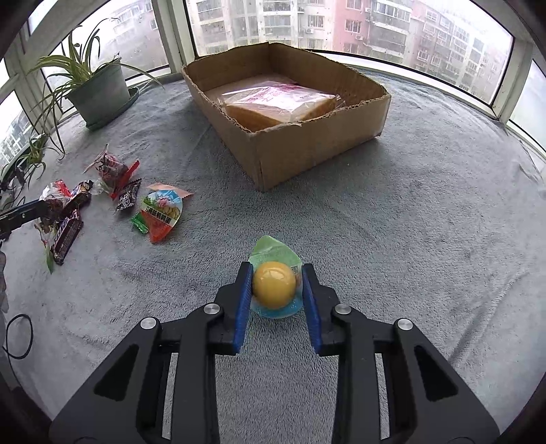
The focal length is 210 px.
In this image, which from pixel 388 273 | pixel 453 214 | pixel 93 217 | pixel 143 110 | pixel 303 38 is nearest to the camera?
pixel 388 273

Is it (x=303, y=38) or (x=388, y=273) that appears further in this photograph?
(x=303, y=38)

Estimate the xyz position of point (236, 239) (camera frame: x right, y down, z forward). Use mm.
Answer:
(-29, 18, 161)

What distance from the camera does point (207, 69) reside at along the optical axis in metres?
0.268

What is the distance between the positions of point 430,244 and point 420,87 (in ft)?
1.306

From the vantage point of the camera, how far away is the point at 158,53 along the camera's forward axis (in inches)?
13.83

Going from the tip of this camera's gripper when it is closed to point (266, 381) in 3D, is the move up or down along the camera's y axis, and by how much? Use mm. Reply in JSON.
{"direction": "down", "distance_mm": 71}

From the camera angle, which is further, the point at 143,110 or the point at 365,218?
the point at 143,110

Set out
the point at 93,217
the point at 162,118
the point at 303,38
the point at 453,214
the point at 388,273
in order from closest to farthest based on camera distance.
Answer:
the point at 388,273 → the point at 453,214 → the point at 93,217 → the point at 162,118 → the point at 303,38

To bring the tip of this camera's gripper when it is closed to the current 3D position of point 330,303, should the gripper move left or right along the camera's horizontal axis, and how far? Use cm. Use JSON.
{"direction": "right", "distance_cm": 2.3}

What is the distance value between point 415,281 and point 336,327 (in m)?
0.108

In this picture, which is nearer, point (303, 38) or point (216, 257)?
point (216, 257)

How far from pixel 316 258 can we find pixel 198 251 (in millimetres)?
90

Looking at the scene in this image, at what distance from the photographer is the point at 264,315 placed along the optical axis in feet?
0.390

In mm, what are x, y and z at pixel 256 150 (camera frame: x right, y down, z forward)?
(-12, -46, 141)

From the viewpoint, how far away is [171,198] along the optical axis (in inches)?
6.47

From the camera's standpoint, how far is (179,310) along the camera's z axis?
0.436 ft

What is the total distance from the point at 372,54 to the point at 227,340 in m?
0.539

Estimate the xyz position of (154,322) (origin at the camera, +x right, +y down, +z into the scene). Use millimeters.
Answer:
(-45, 40, 62)

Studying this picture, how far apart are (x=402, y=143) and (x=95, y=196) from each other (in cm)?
39.7

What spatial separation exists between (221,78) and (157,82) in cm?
21.8

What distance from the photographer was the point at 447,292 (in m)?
0.123

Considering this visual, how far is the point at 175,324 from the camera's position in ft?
0.224

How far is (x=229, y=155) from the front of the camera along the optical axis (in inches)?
8.33

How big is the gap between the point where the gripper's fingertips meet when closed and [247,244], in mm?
39

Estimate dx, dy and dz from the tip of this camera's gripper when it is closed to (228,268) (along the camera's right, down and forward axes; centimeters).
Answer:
(-3.5, 0.2, 2.1)

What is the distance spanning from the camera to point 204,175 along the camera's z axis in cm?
19.8
